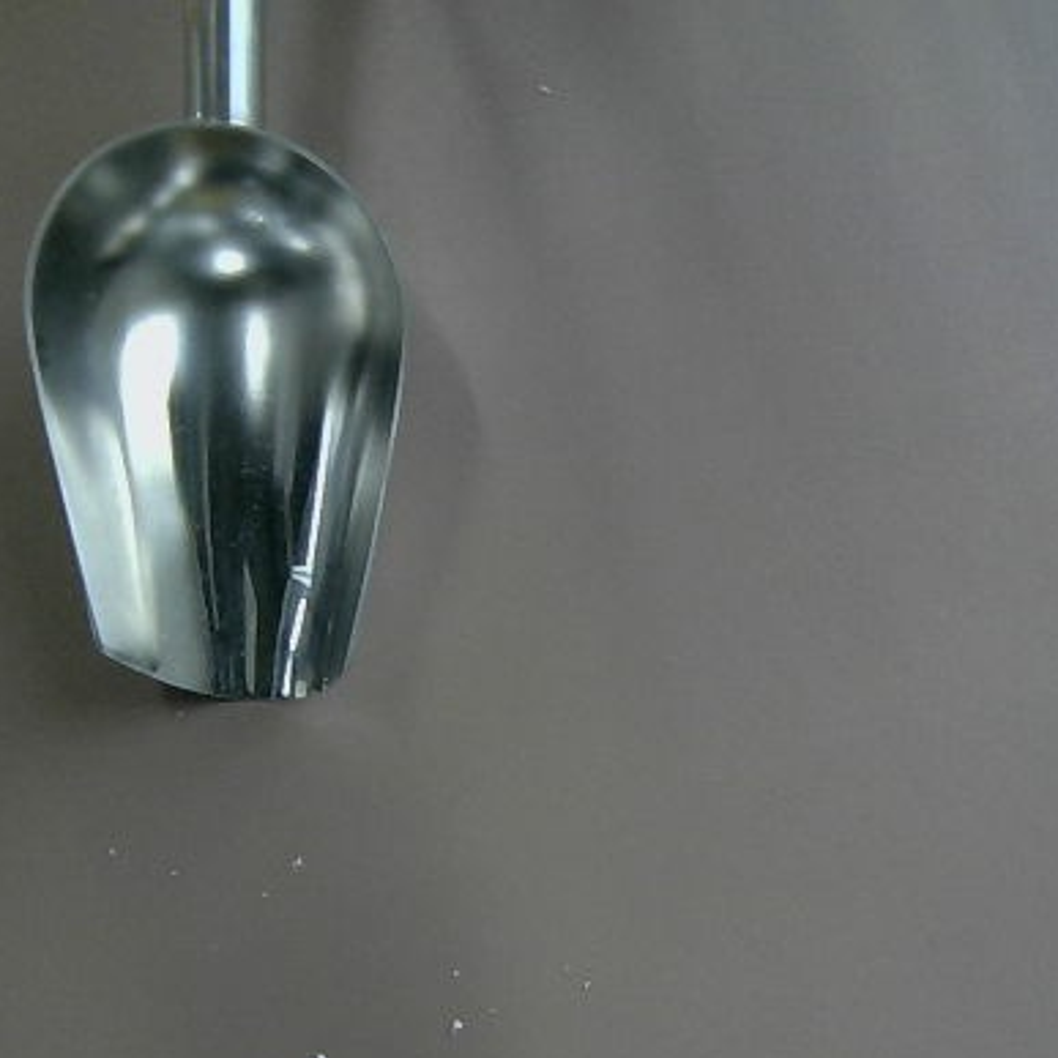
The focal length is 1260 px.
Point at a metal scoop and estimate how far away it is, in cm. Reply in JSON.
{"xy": [214, 285], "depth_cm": 32.2}
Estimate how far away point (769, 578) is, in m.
0.351
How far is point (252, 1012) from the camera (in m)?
0.357
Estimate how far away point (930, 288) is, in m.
0.350
